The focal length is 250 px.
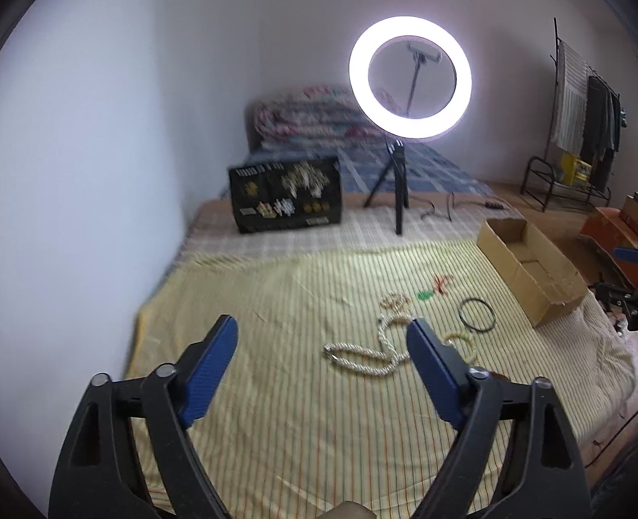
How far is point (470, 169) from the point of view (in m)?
1.714

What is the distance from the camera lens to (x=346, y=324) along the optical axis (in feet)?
1.142

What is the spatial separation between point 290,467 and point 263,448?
0.114ft

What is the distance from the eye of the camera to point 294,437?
0.224 metres

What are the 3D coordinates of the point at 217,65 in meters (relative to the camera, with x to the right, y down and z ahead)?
(-0.338, -0.640, 0.604)

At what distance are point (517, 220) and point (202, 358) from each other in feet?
2.139

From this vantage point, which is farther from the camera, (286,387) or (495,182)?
(495,182)

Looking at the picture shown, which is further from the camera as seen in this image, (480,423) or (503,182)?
(503,182)

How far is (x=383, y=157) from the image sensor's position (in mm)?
1054

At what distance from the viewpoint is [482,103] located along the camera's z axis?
4.443 feet

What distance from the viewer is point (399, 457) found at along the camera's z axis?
199mm

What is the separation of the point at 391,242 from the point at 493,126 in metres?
1.880

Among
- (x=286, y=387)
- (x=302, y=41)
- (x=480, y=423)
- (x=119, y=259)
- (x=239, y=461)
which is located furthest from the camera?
(x=302, y=41)

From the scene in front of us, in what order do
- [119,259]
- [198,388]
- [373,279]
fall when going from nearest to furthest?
[198,388]
[119,259]
[373,279]

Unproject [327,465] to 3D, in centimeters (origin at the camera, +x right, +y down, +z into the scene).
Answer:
(0.9, 21.4, 19.8)

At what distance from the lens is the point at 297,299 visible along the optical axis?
0.383 m

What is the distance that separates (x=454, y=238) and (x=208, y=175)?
67.4 cm

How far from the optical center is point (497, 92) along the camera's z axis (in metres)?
1.269

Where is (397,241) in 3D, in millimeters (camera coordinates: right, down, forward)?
(162, -36, 504)

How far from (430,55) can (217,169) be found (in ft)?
2.223

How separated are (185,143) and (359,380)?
604 millimetres

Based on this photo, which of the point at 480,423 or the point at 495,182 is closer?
the point at 480,423

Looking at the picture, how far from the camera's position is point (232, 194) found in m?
0.486
